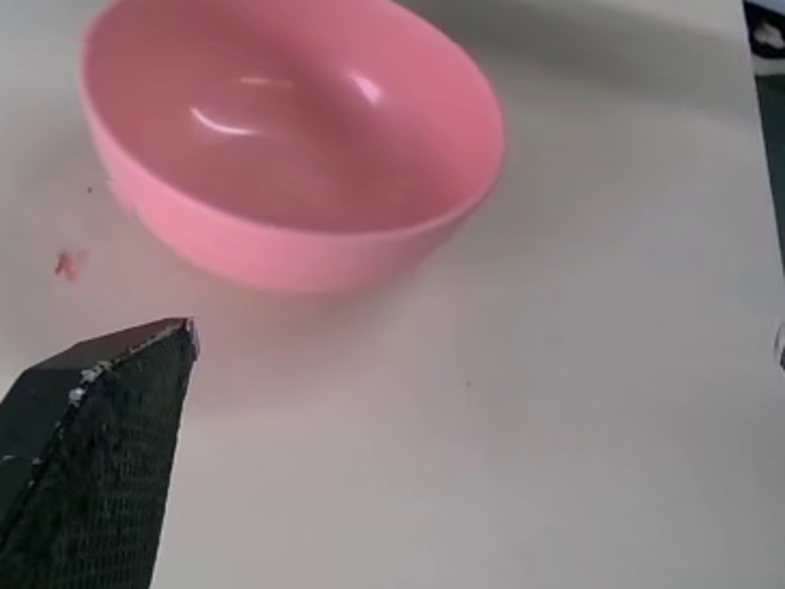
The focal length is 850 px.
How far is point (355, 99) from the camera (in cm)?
30.8
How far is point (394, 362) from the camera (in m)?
0.259
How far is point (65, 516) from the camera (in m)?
0.066
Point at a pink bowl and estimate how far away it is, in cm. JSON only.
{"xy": [289, 123], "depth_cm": 30.5}
